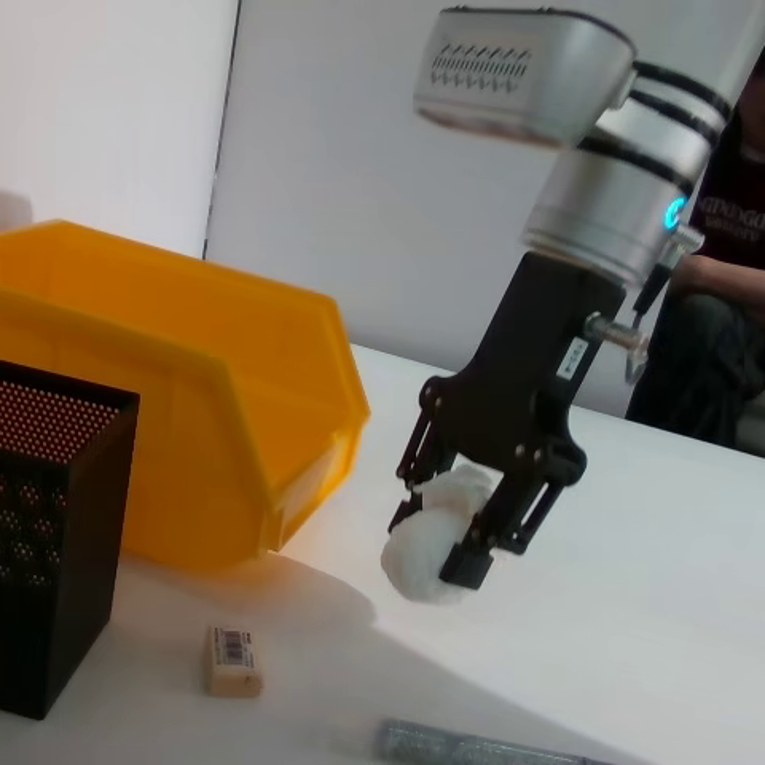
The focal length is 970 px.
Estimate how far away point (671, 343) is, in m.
1.76
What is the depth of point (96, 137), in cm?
66.1
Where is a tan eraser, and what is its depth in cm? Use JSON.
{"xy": [231, 660], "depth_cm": 40.3}
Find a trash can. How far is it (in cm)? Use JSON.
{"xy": [3, 458], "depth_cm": 33.4}
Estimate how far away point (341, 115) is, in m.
0.84
